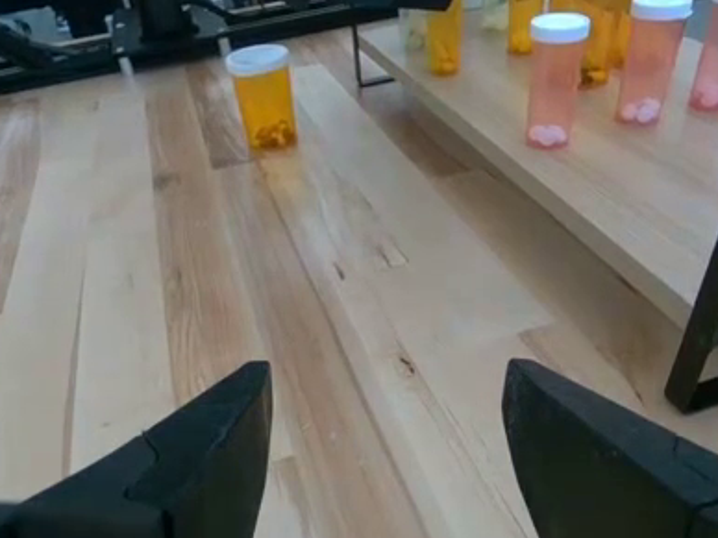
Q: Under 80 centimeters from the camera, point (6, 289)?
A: Yes
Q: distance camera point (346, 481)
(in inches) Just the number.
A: 8.7
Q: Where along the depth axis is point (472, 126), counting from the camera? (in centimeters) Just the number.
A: 35.1
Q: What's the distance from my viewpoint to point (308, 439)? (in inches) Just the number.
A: 9.4
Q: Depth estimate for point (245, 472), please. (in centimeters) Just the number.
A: 8.5
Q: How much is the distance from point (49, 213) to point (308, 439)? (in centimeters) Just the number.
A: 27.6
